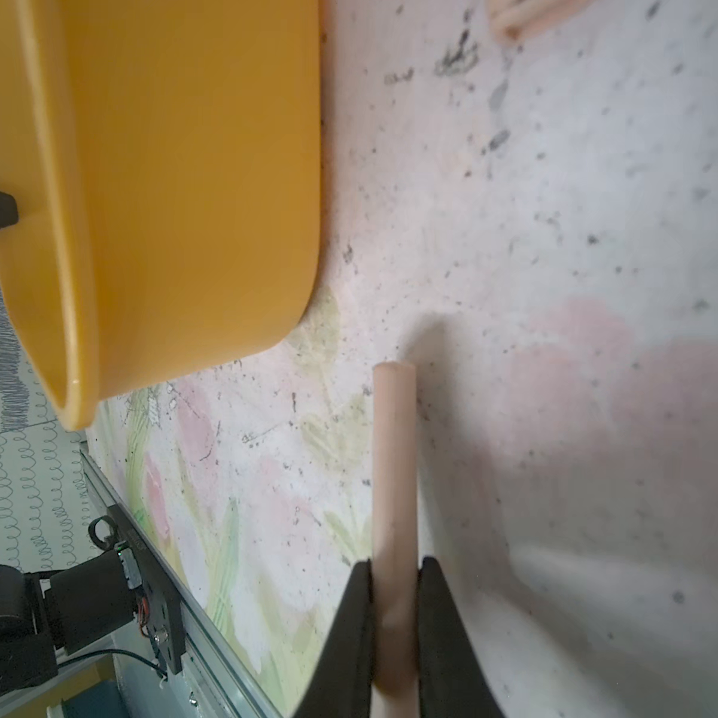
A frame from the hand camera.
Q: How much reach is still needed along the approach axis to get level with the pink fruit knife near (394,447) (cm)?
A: 0.7 centimeters
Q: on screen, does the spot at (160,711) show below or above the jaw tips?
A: below
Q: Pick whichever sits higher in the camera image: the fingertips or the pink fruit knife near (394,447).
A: the pink fruit knife near (394,447)
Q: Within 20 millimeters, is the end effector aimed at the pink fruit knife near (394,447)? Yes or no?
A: no
